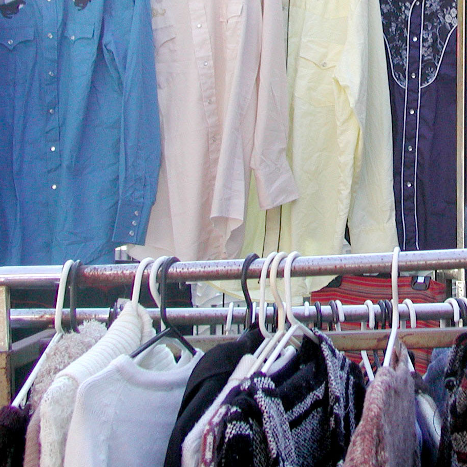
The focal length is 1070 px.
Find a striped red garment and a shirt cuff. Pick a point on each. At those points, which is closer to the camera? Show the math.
Striped red garment: at (377, 293), depth ≈ 258.0 cm
Shirt cuff: at (131, 223), depth ≈ 232.4 cm
Comparison: 232.4 < 258.0
Closer: shirt cuff
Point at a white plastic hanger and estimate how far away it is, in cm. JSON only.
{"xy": [53, 341], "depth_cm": 152.6}
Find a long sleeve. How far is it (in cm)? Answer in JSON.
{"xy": [136, 103], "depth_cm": 231.6}
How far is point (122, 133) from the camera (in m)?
2.327
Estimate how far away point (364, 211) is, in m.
2.474
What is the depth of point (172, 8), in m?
2.462
